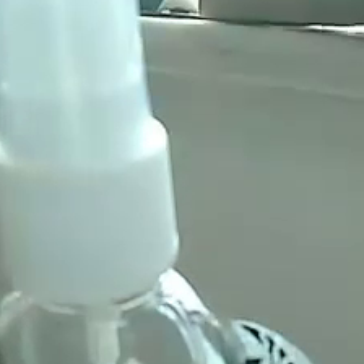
Camera-to-pixel (325, 13) range? I need it in inches. Tell me briefly. -> About 14.4 inches from the camera.
Camera-to-pixel (247, 5) range? I need it in inches. Answer in a sentence. -> I'd estimate 14.9 inches.
Pixel (356, 153) to pixel (341, 169), how far? I need it in inches. Tell me briefly. -> Just about 0.5 inches.
is pixel (228, 187) closer than 10 inches to the camera -> no
Please report the distance between the lens and pixel (341, 169). I need it in inches. Answer in a sentence. -> I'd say 15.8 inches.
How far does pixel (228, 187) sit from pixel (325, 13)? I need it in inches. Tell me briefly. -> Somewhere around 4.5 inches.
Distance of pixel (328, 310) from the lens? I need it in inches. Tell me briefly. -> 16.6 inches or so.
Is pixel (356, 153) more than 7 inches from where the picture was taken? -> yes
